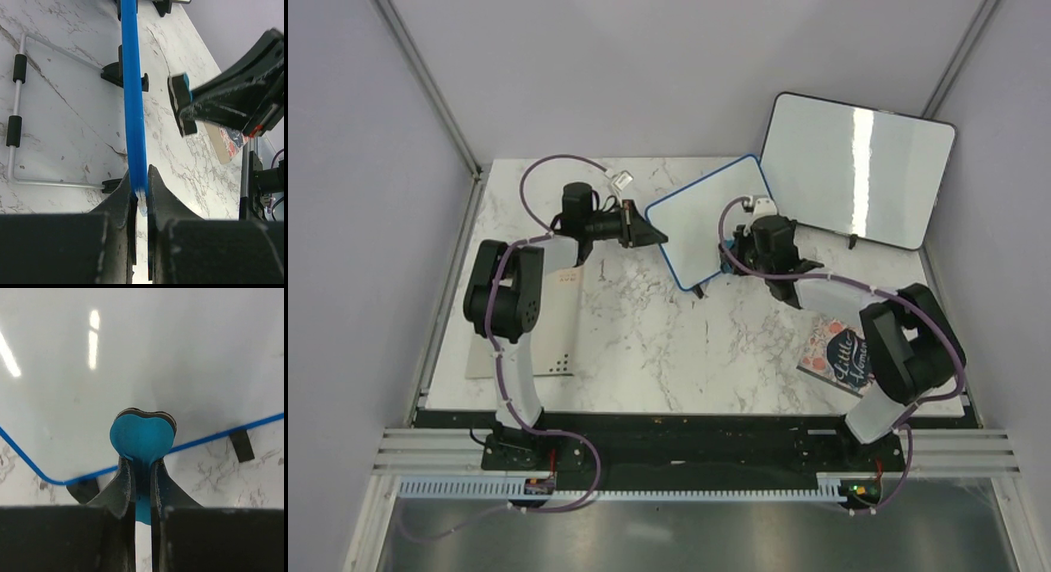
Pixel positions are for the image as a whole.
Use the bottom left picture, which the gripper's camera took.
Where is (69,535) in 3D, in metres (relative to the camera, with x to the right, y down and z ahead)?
(-0.010, 0.014, 0.032)

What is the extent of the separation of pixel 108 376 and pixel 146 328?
4.7cm

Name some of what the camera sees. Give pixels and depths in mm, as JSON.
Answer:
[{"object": "blue eraser", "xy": [141, 435], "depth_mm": 127}]

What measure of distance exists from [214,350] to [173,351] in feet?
0.104

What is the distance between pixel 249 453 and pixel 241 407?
0.135 ft

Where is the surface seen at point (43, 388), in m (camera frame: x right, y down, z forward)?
(-0.082, -0.034, 0.193)

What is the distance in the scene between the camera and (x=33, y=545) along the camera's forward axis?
3.1 centimetres

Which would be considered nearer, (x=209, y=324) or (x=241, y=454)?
(x=209, y=324)

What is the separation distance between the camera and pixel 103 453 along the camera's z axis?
227 millimetres

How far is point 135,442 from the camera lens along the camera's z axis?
5.06 inches

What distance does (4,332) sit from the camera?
176 mm

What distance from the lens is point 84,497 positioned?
230 millimetres

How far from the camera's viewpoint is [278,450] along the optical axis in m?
0.197

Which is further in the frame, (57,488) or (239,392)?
(57,488)

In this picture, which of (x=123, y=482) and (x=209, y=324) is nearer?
(x=123, y=482)

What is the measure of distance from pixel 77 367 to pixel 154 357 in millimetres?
60

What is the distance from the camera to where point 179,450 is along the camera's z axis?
222 millimetres

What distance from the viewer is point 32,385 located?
7.58 inches
